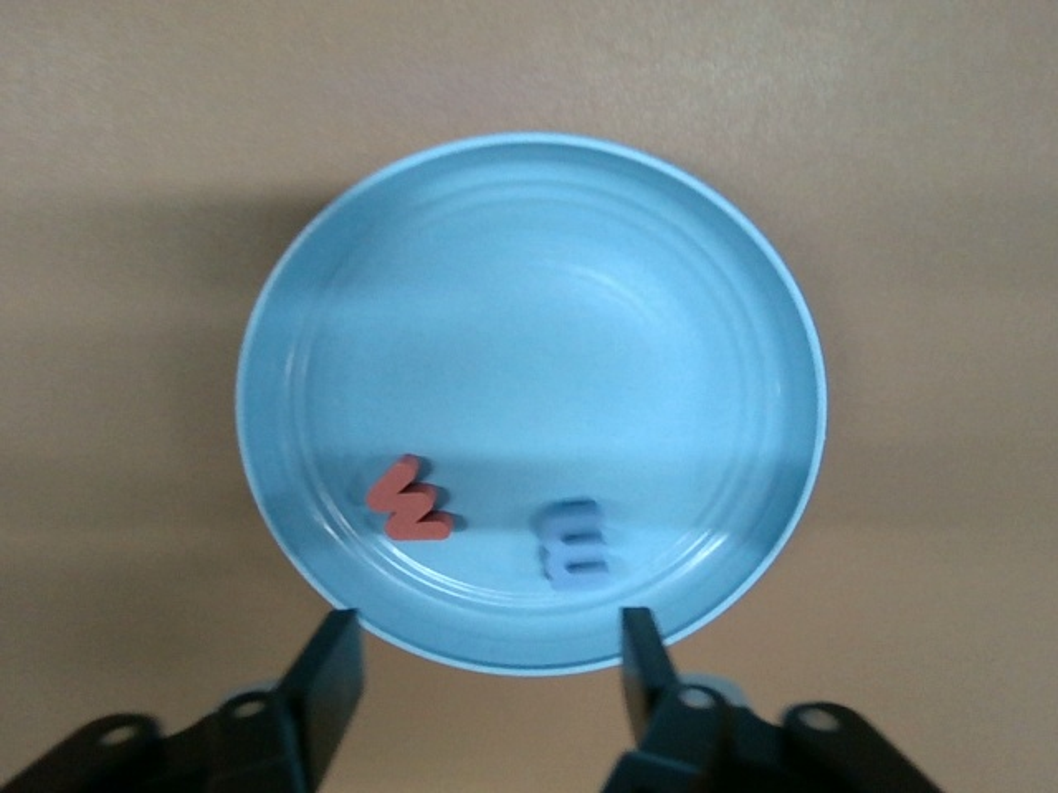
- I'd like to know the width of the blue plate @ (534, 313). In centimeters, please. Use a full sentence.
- The span of the blue plate @ (534, 313) from edge to edge is 19.4 cm.
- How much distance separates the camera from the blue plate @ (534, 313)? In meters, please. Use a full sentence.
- Relative to the camera, the blue plate @ (534, 313) sits at a depth of 0.220 m.
